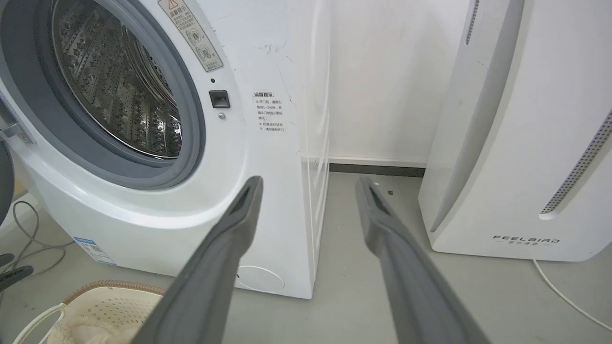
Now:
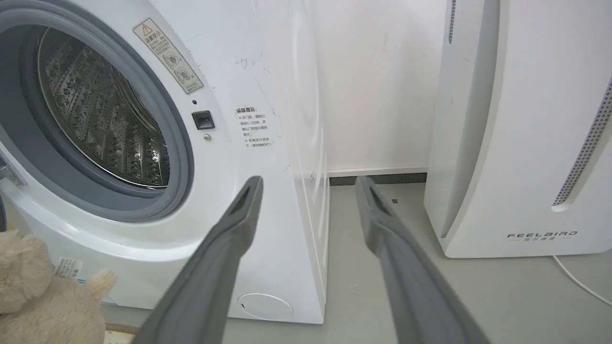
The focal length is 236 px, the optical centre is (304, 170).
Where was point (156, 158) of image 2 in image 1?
[161, 128]
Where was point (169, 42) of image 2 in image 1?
[194, 18]
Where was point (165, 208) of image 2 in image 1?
[172, 179]
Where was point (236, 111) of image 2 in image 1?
[254, 94]
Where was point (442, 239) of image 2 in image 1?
[430, 233]
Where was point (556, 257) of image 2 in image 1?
[536, 261]
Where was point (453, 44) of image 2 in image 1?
[470, 45]
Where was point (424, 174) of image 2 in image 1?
[422, 169]
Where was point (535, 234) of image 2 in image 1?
[520, 238]
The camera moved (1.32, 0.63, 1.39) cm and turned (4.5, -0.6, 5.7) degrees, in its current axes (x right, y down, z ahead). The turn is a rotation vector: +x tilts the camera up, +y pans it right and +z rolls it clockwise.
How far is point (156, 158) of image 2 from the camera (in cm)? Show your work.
Same point in image 1: (161, 128)
Lens distortion: small
Without the rotation = (161, 128) rotated by (-4.5, 0.6, -5.7) degrees = (163, 161)
Disparity in x = 163 − 156 = 7 px, too small to triangulate
Estimated depth ≈ 60.8 cm
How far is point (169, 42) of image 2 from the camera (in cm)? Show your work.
Same point in image 1: (194, 18)
Lens distortion: small
Without the rotation = (194, 18) rotated by (-4.5, 0.6, -5.7) degrees = (189, 54)
Disparity in x = 189 − 169 = 20 px
Pixels from centre = 189 − 304 = -115 px
Depth = (focal length × move right − pixels from centre × move ahead) / disparity = (236 × 1.32 − (-115) × 1.39) / 20 = (311.52 − (-159.85)) / 20 = 471.37 / 20 = 23.6 cm
